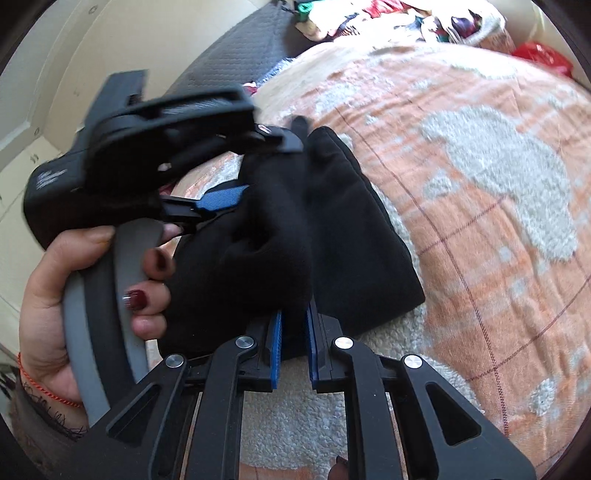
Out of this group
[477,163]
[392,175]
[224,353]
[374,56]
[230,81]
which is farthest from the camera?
[230,81]

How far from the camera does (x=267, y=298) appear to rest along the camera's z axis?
0.318 feet

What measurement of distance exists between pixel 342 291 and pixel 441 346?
6.3cm

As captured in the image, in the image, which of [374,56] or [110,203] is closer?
[110,203]

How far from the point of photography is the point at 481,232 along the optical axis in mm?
98

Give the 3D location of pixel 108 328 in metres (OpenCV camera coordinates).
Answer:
(-0.084, 0.039, 0.071)

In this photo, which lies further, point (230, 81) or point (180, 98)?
point (230, 81)

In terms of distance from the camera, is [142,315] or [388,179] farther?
[388,179]

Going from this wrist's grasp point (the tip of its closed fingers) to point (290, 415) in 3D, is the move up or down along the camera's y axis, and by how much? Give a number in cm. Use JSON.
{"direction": "down", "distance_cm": 7.9}

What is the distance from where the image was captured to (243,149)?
4.36 inches

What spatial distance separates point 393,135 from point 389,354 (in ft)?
0.654

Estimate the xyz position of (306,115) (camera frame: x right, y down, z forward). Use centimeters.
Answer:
(2.4, -24.4, 38.7)

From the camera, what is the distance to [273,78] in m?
1.180

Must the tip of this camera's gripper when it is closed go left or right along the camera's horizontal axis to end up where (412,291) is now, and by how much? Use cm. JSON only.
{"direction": "right", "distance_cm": 6.0}

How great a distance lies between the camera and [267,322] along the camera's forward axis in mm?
90

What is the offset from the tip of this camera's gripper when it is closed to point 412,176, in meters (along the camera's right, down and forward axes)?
(0.093, -0.089, 0.028)

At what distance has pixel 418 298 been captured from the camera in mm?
103

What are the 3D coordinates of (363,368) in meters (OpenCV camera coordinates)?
(0.022, 0.039, 0.060)

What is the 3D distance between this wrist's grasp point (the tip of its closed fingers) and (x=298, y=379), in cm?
5.4

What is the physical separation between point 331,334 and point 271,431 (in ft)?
0.353

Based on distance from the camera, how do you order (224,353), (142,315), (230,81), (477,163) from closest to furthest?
(224,353), (142,315), (477,163), (230,81)

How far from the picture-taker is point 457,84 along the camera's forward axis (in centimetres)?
16.6

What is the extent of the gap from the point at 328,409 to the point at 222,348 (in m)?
0.088

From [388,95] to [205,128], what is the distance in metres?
0.277

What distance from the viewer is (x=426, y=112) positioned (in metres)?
0.182

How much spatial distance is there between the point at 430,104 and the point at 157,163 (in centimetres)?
26.1

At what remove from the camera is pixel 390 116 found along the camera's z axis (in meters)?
0.216
